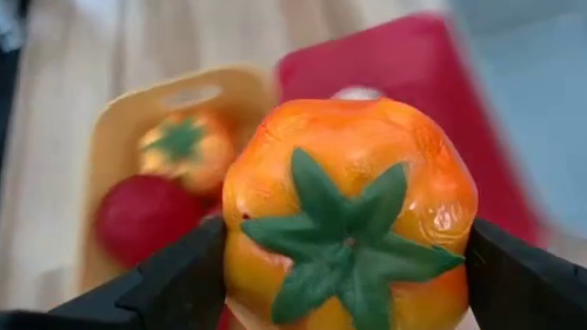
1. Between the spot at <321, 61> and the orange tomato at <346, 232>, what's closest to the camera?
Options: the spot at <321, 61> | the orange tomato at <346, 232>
the orange tomato at <346, 232>
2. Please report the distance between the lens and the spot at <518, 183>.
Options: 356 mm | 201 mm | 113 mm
201 mm
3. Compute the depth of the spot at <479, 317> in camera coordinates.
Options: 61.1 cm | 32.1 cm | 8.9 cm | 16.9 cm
8.9 cm
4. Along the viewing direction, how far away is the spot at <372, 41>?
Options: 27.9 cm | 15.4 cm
27.9 cm
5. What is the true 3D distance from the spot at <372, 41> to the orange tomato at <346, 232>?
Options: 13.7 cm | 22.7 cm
22.7 cm
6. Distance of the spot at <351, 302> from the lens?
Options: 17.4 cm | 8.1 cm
8.1 cm
